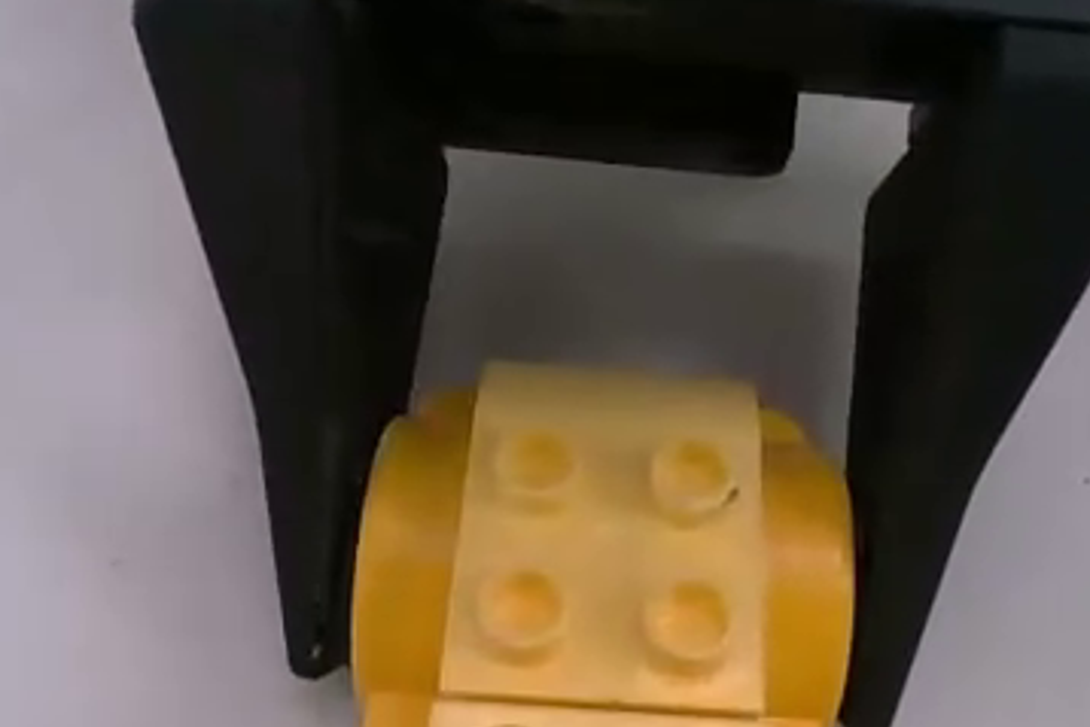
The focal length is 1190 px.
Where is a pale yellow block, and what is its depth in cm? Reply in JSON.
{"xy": [607, 588], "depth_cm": 11.9}
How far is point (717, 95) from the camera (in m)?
0.16
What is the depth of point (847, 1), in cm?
11.2
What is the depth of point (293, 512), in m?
0.13
